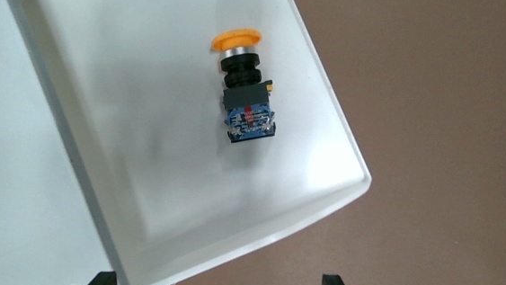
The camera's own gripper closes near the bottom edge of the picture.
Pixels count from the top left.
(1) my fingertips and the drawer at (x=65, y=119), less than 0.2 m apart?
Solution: yep
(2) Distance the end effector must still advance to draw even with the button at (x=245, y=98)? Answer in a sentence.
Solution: Looking down the gripper's axis, the fingertips are behind the button at (x=245, y=98) by 3.9 in.
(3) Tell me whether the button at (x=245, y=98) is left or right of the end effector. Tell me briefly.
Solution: The button at (x=245, y=98) lies to the gripper's right.
